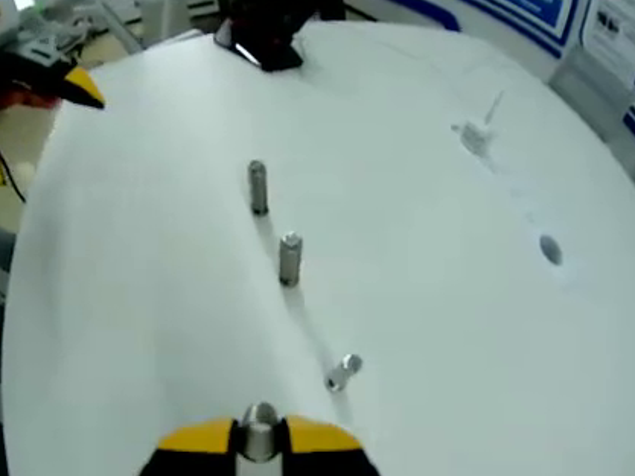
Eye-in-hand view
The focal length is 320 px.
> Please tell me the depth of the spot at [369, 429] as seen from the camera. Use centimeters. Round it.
19 centimeters
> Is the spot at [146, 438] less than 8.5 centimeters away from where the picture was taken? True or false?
False
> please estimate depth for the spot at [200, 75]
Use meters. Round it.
0.45 meters
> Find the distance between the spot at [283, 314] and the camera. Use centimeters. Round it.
24 centimeters
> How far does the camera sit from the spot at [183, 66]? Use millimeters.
479 millimeters
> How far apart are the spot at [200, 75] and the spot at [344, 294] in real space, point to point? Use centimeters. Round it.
43 centimeters
